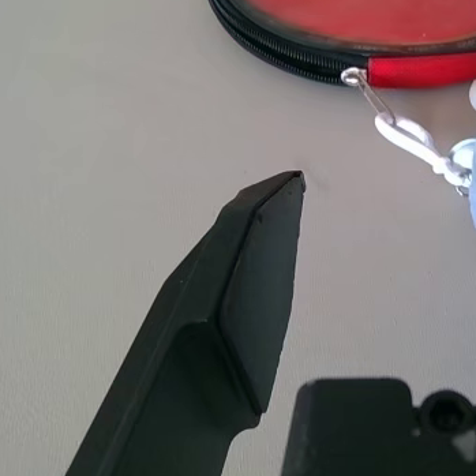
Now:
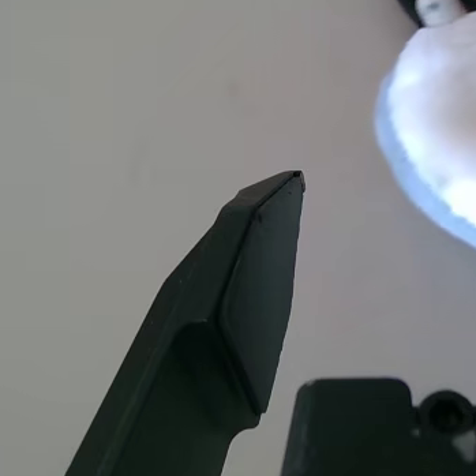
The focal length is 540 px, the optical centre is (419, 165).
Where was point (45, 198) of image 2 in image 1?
[141, 295]
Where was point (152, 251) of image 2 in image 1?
hidden
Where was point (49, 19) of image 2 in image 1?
[128, 100]
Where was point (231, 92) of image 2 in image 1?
[314, 167]
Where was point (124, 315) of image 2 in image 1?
hidden
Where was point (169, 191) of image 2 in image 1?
hidden
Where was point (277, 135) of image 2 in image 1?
[366, 213]
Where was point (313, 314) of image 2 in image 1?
hidden
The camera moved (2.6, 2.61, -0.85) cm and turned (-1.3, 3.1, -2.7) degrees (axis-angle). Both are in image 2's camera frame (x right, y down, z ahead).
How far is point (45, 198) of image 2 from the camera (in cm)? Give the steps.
In image 1: (141, 295)
Lens distortion: too large to triangulate
Depth ~ 20.2 cm
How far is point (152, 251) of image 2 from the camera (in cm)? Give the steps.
In image 1: hidden, so can't triangulate
Depth ~ 19.5 cm
